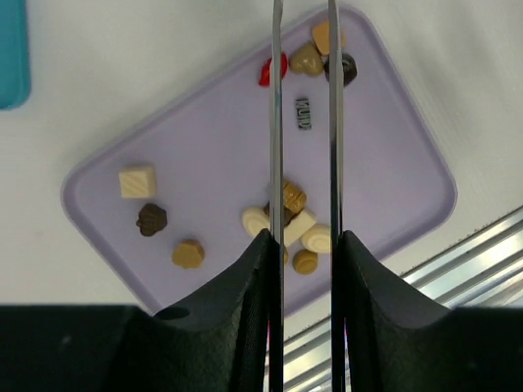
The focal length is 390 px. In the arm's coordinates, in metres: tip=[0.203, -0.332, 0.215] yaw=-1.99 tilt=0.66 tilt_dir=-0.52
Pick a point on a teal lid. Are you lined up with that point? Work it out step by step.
Teal lid: pixel (18, 74)
Where the gripper would land if lowered vertically: (292, 164)
Gap right in the picture ~ -0.220 m
Gap up in the picture ~ 0.077 m
Picture right, in the arm's axes = (cos(yaw), sin(yaw)) = (cos(-1.99), sin(-1.99)) = (-0.407, -0.913)
Picture up, in the arm's axes = (-sin(yaw), cos(yaw)) = (0.913, -0.407)
Move = gap right * picture right + gap up * picture up = -0.220 * (-0.407, -0.913) + 0.077 * (0.913, -0.407) = (0.160, 0.170) m
Goal = tip + move = (0.203, -0.332) + (0.160, 0.170) = (0.363, -0.162) m
Distance to move = sqrt(0.160**2 + 0.170**2) = 0.233 m
Lined up (within 0.02 m)? 0.233 >= 0.02, so no
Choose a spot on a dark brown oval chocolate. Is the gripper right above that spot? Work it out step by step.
Dark brown oval chocolate: pixel (350, 71)
Where the gripper would land if lowered vertically: (292, 164)
Gap right in the picture ~ 0.049 m
Gap up in the picture ~ 0.079 m
Picture right, in the arm's axes = (cos(yaw), sin(yaw)) = (cos(-1.99), sin(-1.99)) = (-0.407, -0.913)
Picture up, in the arm's axes = (-sin(yaw), cos(yaw)) = (0.913, -0.407)
Move = gap right * picture right + gap up * picture up = 0.049 * (-0.407, -0.913) + 0.079 * (0.913, -0.407) = (0.052, -0.077) m
Goal = tip + move = (0.203, -0.332) + (0.052, -0.077) = (0.255, -0.409) m
Distance to move = sqrt(0.052**2 + (-0.077)**2) = 0.093 m
Lined up (within 0.02 m)? 0.093 >= 0.02, so no
